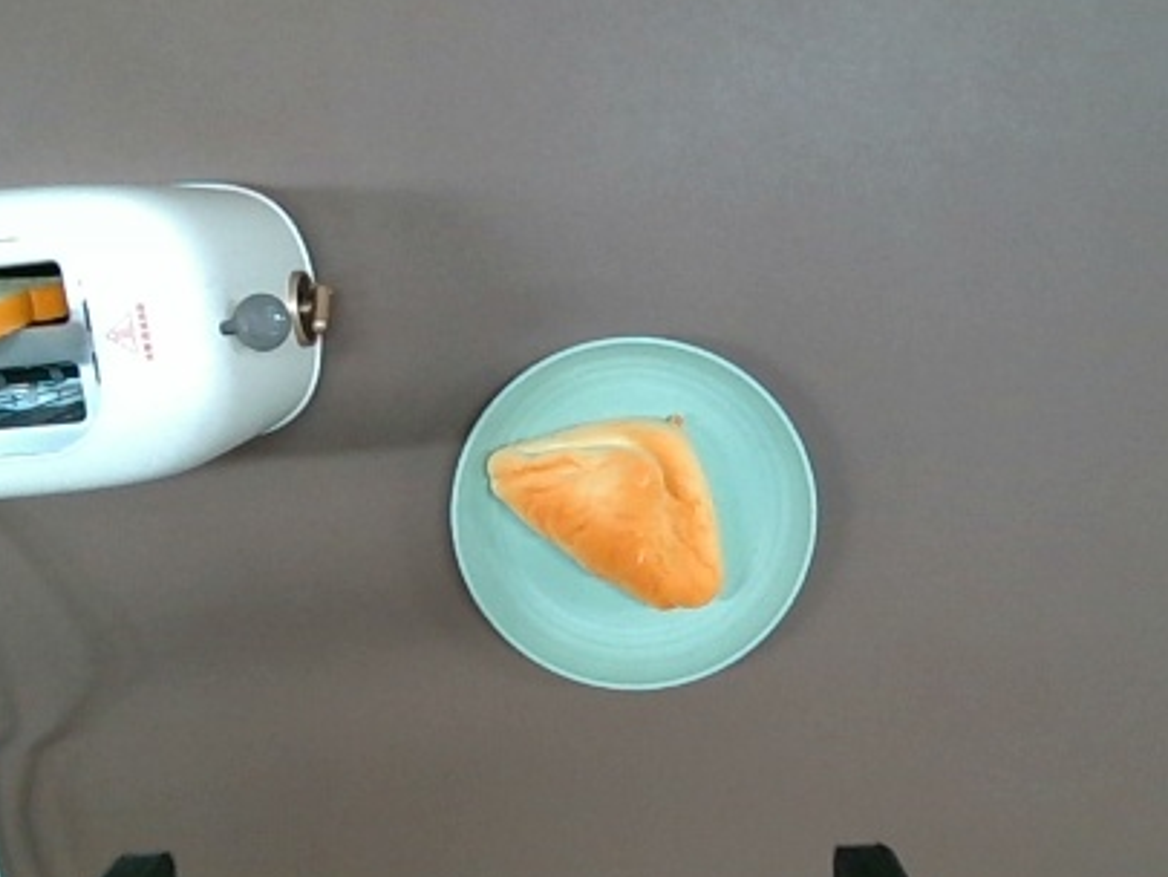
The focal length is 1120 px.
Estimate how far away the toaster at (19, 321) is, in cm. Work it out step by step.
Physical size ≈ 12.5 cm
Edges: (8, 192), (35, 490)
Apparent size = sqrt((35 - 8)^2 + (490 - 192)^2) = 299 px
Depth = focal length * physical size / apparent size = 1120 * 12.5 / 299 = 46.8 cm
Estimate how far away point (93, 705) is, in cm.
66.6
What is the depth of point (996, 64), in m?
0.57
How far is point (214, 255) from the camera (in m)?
0.47
